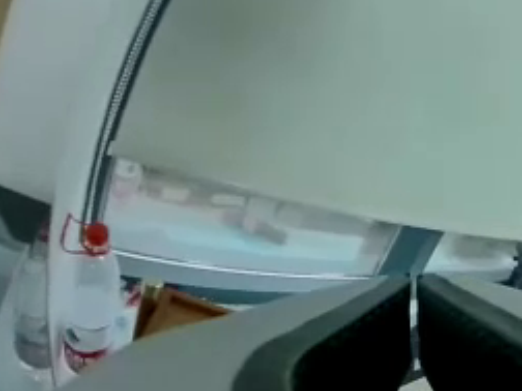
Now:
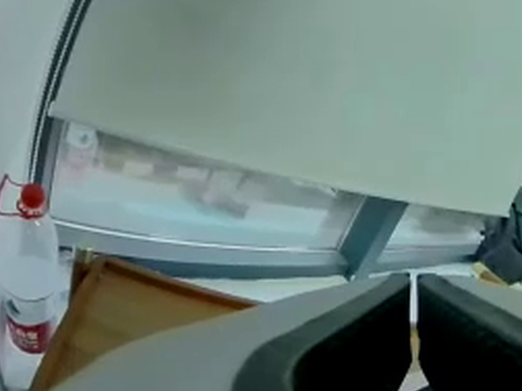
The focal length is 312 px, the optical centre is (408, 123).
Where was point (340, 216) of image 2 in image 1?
[377, 243]
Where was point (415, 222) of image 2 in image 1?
[449, 248]
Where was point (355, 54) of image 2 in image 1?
[394, 90]
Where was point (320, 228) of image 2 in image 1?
[356, 255]
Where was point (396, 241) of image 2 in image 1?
[432, 267]
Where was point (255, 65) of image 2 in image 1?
[302, 103]
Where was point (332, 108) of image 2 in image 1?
[373, 142]
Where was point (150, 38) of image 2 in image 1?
[202, 80]
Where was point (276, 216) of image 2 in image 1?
[313, 242]
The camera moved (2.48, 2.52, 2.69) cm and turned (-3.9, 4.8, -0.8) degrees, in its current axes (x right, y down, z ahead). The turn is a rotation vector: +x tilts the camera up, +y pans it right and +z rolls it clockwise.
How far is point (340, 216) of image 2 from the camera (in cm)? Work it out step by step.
In image 1: (377, 243)
Lens distortion: too large to triangulate
Depth by eye ≈ 107.4 cm
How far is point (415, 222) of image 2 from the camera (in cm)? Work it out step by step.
In image 1: (449, 248)
Lens distortion: too large to triangulate
Depth by eye ≈ 156.1 cm
